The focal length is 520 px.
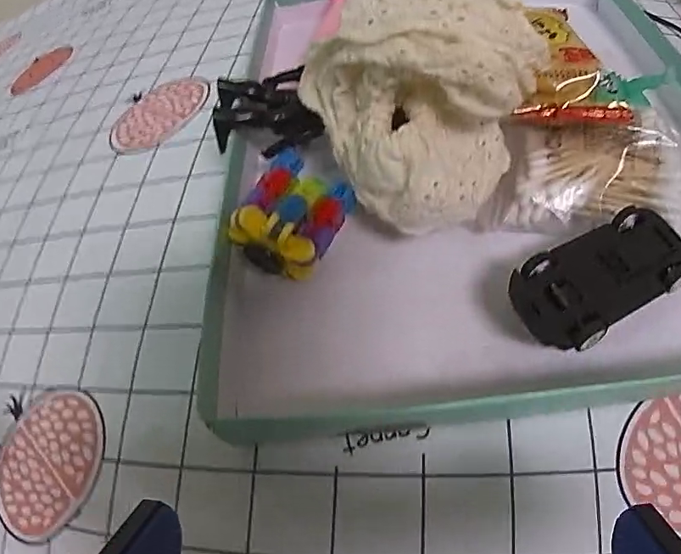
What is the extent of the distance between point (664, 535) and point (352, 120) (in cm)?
16.8

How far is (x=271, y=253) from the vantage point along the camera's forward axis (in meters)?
0.190

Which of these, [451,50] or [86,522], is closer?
[451,50]

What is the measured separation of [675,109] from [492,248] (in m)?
0.149

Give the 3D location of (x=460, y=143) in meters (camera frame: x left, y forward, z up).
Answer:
(-0.041, 0.177, 0.048)

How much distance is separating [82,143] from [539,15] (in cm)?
28.0

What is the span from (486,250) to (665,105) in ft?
0.506

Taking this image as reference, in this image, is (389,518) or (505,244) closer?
(389,518)

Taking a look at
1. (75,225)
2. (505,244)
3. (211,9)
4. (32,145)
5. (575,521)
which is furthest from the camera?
(211,9)

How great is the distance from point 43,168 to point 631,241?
0.337 meters

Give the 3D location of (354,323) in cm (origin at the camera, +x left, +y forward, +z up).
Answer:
(-0.5, 19.4, -1.7)

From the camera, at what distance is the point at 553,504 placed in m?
0.147

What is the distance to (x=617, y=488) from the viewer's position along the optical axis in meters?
0.145

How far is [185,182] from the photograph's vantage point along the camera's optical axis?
261mm

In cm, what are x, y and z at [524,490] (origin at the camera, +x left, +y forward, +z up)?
(-5.9, 15.1, -6.8)

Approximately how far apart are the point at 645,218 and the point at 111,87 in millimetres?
351

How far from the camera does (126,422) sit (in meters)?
0.190

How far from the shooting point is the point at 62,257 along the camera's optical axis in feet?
0.822

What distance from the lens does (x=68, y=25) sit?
0.456m

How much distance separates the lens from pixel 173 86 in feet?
1.054

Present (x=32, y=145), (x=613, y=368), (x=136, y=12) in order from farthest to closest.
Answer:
(x=136, y=12) > (x=32, y=145) > (x=613, y=368)

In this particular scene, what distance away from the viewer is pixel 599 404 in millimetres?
146

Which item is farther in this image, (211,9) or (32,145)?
(211,9)
